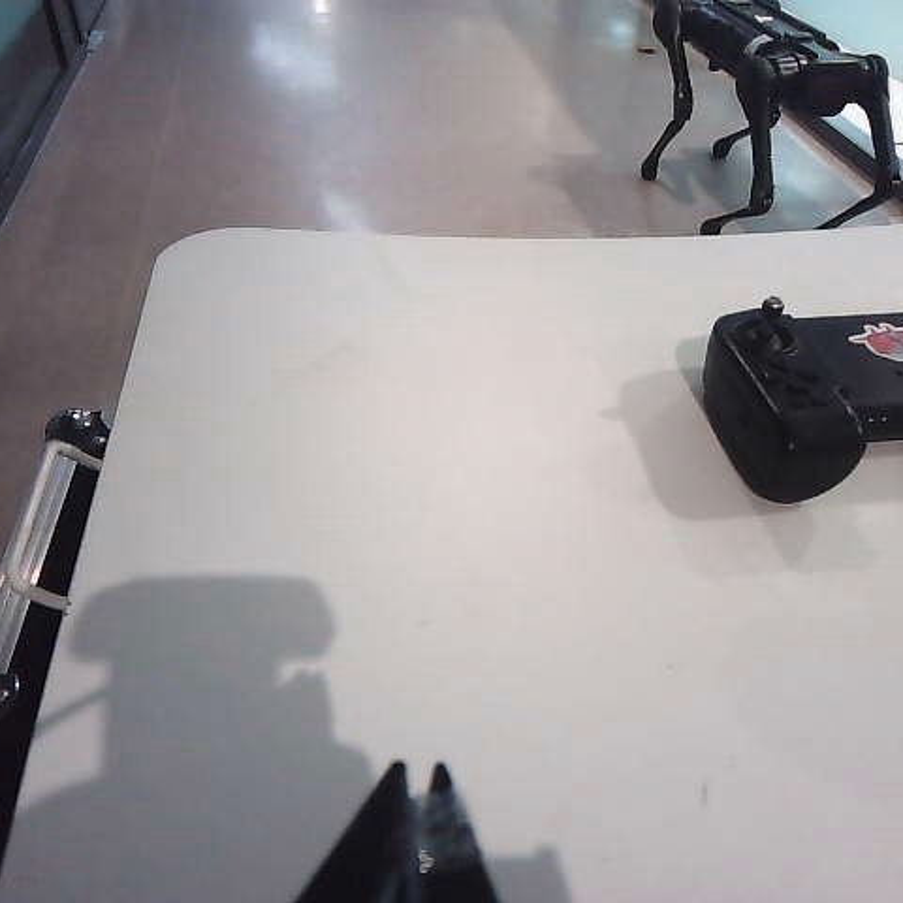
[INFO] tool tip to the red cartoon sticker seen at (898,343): 0.40 metres
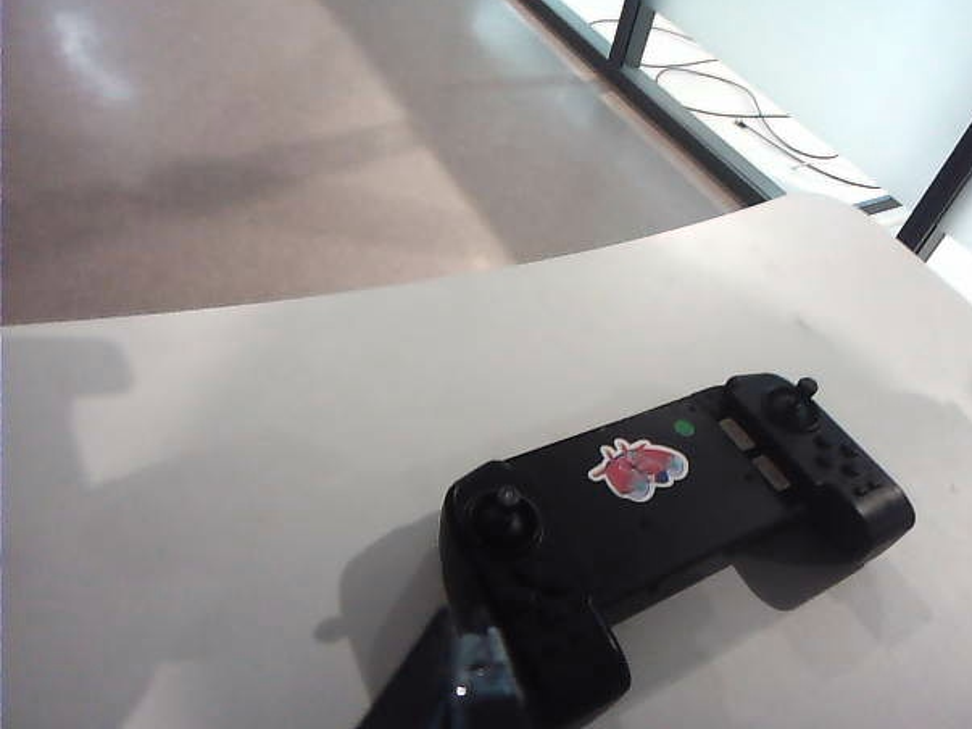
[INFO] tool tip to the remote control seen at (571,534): 0.22 metres
